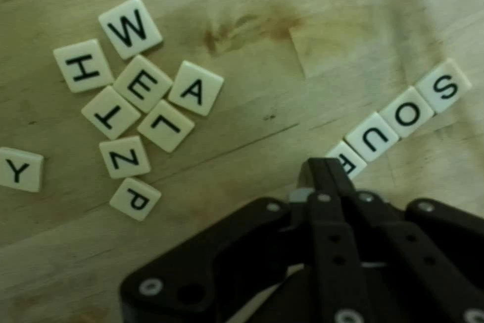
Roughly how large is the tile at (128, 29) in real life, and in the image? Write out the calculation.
Physical size ≈ 1.9 cm
Endpoints: (110, 39), (150, 17)
Apparent size = √((150 - 110)² + (39 - 17)²) = 46 px
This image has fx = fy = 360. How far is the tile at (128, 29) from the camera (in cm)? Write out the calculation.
Depth = focal length · physical size / apparent size = 360 · 1.9 / 46 = 14.9 cm
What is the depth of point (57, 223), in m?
0.183
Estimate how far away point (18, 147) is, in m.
0.166
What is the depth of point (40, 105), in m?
0.159
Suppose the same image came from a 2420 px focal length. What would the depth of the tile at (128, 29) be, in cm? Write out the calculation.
Depth = focal length · physical size / apparent size = 2420 · 1.9 / 46 = 100.0 cm
